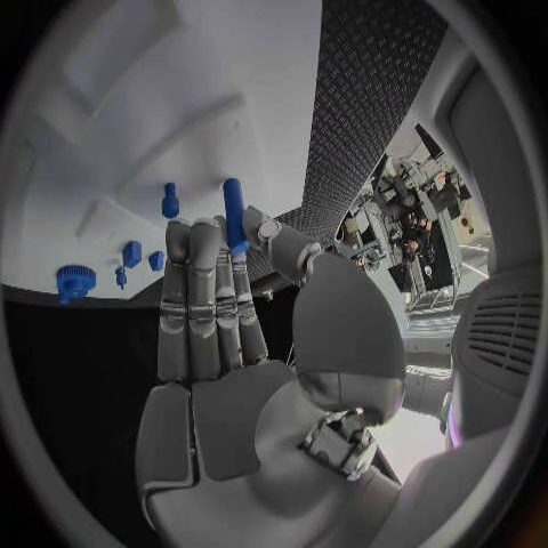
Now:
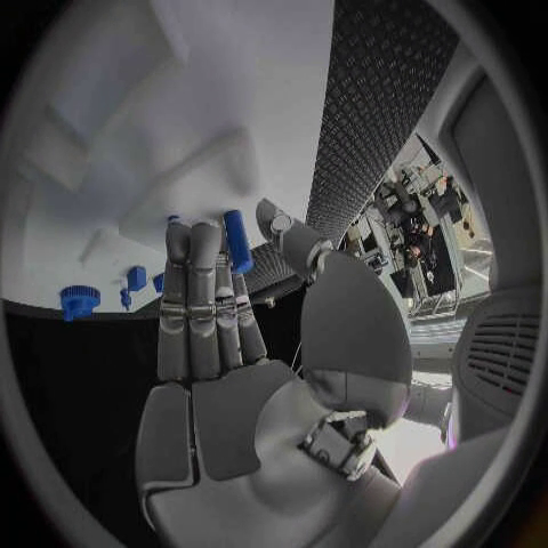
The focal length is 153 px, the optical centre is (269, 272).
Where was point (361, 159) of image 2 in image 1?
[356, 136]
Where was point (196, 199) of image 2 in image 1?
[193, 167]
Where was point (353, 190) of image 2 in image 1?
[349, 172]
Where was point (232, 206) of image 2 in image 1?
[230, 174]
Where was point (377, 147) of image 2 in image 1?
[372, 125]
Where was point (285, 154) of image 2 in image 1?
[281, 125]
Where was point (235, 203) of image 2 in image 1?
[233, 172]
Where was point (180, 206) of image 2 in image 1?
[177, 173]
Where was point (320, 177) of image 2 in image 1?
[316, 154]
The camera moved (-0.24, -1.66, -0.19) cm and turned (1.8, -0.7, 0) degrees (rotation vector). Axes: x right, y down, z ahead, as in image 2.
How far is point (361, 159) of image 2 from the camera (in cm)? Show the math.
Match in image 1: (356, 136)
Lens distortion: too large to triangulate
Depth ≈ 13.0 cm
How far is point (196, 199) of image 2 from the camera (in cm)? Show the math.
Match in image 1: (193, 167)
Lens distortion: too large to triangulate
Depth ≈ 10.0 cm
